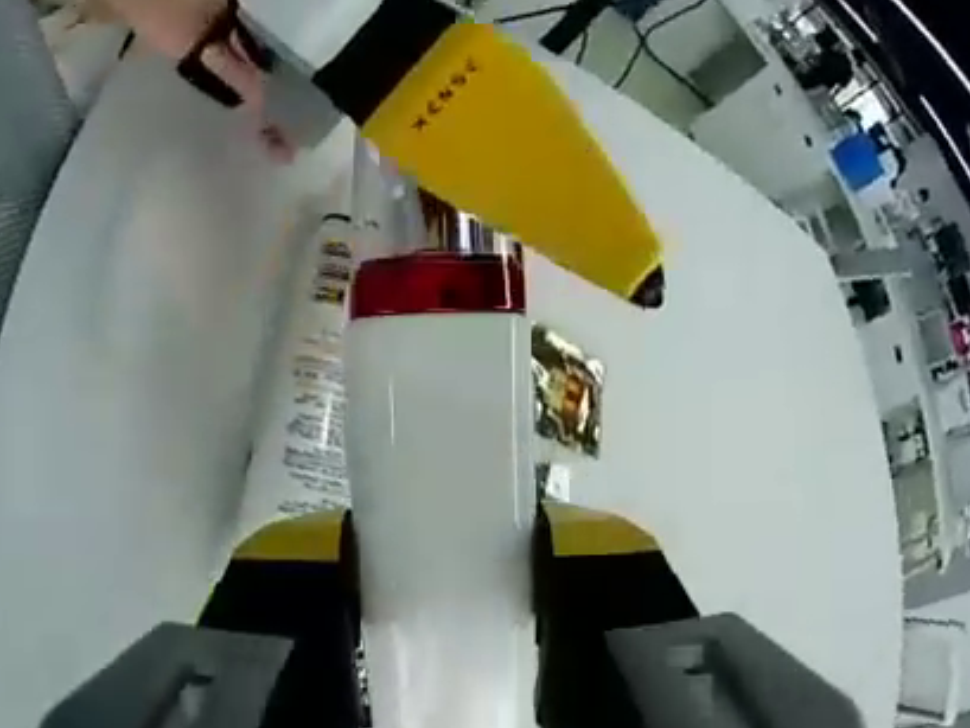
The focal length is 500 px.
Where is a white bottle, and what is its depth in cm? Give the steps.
Location: (442, 527)
Endpoints: (352, 468), (530, 462)
Size in pixels = sqrt((530 - 352)**2 + (468 - 462)**2) = 178 px
Real size ~ 3.3 cm
Distance = focal length * real size / size in pixels = 500 * 3.3 / 178 = 9.3 cm
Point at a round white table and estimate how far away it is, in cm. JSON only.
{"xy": [741, 409], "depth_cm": 37.0}
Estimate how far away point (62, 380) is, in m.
0.144
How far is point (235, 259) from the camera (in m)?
0.205
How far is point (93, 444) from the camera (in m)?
0.142
